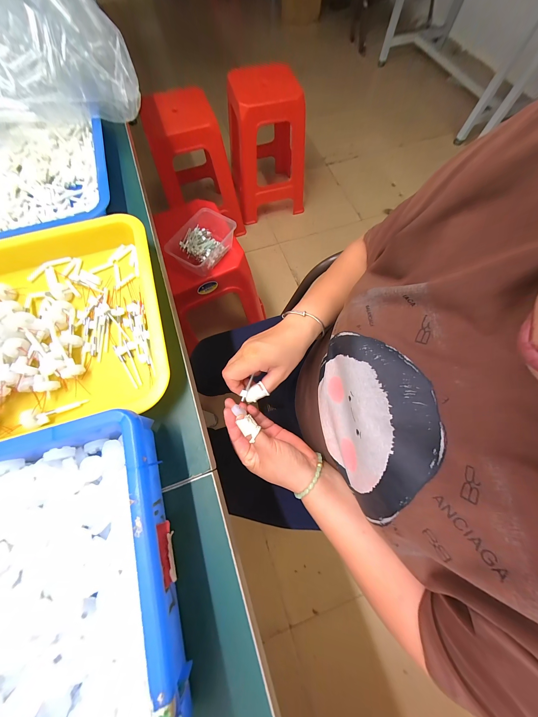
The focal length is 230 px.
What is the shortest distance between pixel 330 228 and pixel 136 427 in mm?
1359

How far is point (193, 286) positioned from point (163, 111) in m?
0.78

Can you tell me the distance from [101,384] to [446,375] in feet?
1.12

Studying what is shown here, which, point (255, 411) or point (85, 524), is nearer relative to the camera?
point (85, 524)

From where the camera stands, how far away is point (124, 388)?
0.819 ft

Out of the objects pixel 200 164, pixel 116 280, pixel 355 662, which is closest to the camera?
pixel 116 280

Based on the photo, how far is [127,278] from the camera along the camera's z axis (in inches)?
11.67

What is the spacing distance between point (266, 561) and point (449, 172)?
1.05 metres

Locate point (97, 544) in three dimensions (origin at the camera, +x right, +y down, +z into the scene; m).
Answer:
(-0.146, 0.158, 0.195)

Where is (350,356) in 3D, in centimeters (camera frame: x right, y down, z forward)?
(8.8, -0.2, 24.6)

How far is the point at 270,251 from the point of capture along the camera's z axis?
116.4 cm

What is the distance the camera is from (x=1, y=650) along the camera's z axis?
16.6 cm

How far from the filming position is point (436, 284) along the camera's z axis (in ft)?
0.61

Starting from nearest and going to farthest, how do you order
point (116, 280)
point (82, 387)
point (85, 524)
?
point (85, 524)
point (82, 387)
point (116, 280)

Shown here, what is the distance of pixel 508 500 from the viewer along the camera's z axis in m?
0.15

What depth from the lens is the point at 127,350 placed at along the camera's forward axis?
26.2 cm

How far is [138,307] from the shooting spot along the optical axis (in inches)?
10.95

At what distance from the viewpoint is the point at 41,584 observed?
0.600ft

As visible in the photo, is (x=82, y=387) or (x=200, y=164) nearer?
(x=82, y=387)

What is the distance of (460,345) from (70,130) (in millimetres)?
622

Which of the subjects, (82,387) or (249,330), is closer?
(82,387)

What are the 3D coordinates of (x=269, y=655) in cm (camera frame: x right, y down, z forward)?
(0.3, 88.8, 68.2)

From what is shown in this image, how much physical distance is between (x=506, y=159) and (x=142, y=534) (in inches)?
14.39
